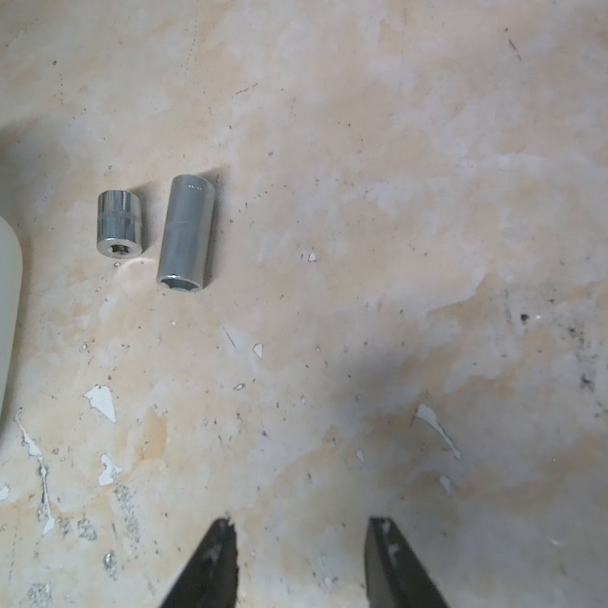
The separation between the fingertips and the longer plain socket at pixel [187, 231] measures 121 mm.
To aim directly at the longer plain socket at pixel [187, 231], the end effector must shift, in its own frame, up.
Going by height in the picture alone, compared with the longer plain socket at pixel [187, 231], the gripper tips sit lower.
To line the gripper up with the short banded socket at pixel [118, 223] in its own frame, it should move 80 mm to the left and 45 mm up.
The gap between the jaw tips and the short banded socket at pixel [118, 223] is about 148 mm.
